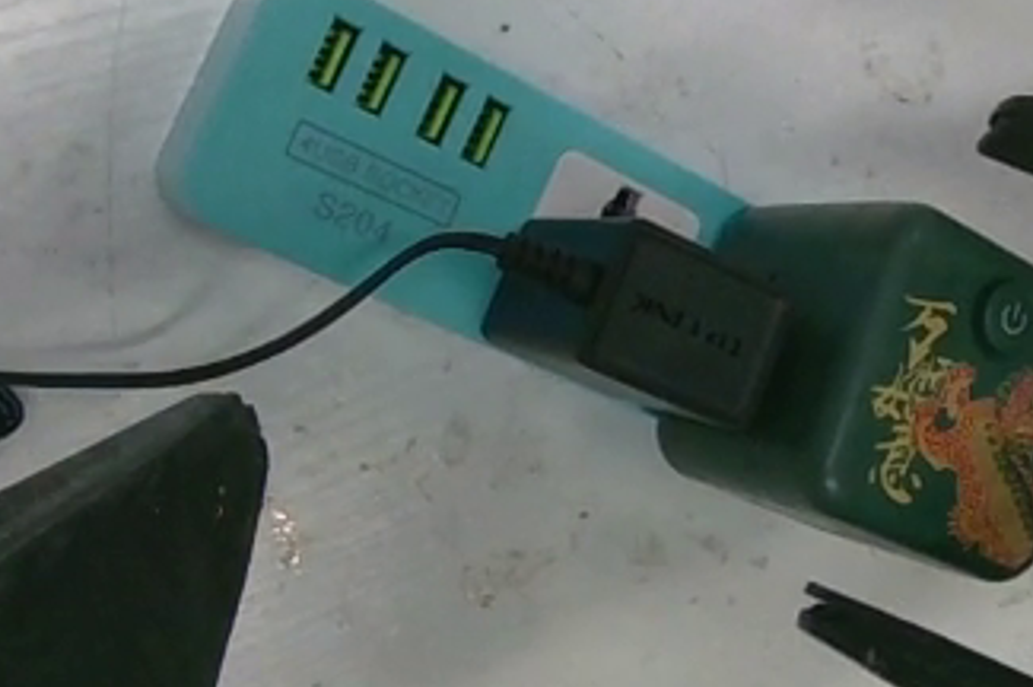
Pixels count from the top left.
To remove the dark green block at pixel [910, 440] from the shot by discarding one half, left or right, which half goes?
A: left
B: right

B

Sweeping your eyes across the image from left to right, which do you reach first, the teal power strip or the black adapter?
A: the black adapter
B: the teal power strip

B

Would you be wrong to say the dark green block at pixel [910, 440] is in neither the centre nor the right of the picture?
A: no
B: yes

B

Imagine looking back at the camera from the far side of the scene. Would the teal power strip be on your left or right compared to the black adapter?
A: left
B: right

B

